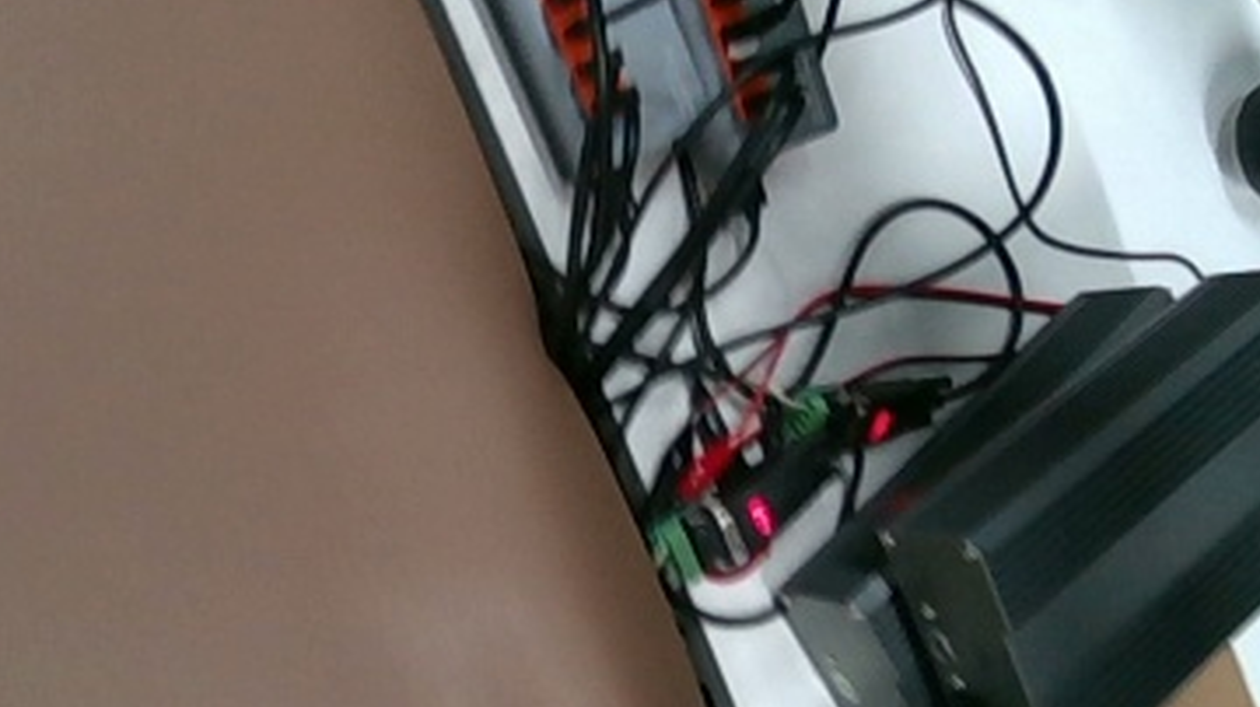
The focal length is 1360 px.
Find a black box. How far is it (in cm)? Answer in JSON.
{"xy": [1086, 533], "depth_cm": 54.1}
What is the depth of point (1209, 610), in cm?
57.9
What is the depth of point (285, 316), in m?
0.493
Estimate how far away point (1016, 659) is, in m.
0.524
